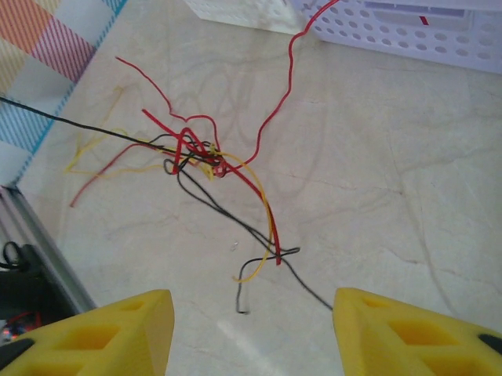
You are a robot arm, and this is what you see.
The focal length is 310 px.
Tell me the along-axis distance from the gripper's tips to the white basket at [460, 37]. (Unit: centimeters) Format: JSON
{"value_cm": 17.3}
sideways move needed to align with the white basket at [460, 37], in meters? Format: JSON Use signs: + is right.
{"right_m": 0.148}
